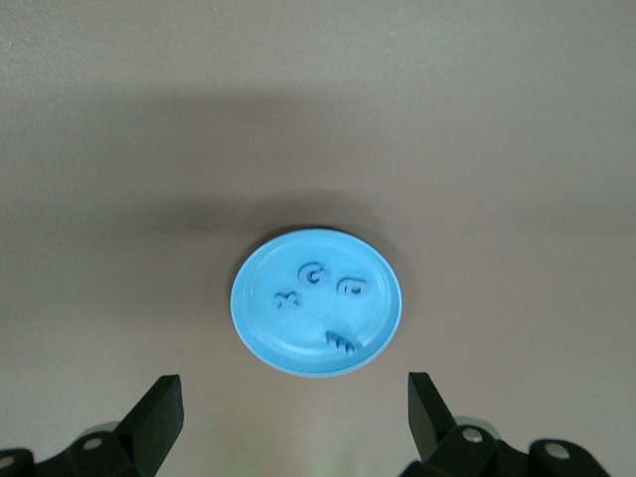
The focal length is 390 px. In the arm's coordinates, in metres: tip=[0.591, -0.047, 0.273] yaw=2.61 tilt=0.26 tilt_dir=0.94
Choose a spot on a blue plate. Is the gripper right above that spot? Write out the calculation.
Blue plate: pixel (316, 300)
Where the gripper would land: (313, 201)
Gap right in the picture ≈ 0.001 m
Gap up in the picture ≈ -0.122 m
Picture right, in the arm's axes = (cos(yaw), sin(yaw)) = (cos(2.61), sin(2.61)) = (-0.862, 0.507)
Picture up, in the arm's axes = (-sin(yaw), cos(yaw)) = (-0.507, -0.862)
Move = gap right * picture right + gap up * picture up = 0.001 * (-0.862, 0.507) + (-0.122) * (-0.507, -0.862) = (0.061, 0.106) m
Goal = tip + move = (0.591, -0.047) + (0.061, 0.106) = (0.652, 0.059) m
Distance to move = sqrt(0.061^2 + 0.106^2) = 0.122 m
Lined up (within 0.02 m)? 0.122 >= 0.02, so no
